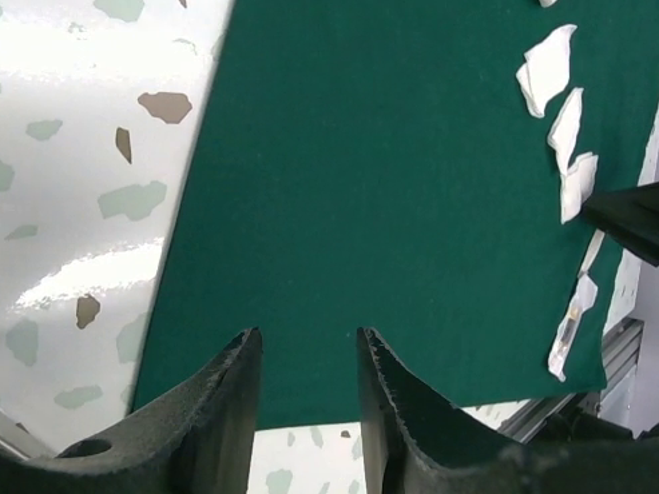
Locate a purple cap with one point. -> Not visible
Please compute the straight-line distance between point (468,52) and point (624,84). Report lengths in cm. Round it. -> Approximately 31 centimetres
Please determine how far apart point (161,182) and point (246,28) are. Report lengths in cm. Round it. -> Approximately 7 centimetres
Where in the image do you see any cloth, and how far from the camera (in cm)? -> (409,163), 30 centimetres
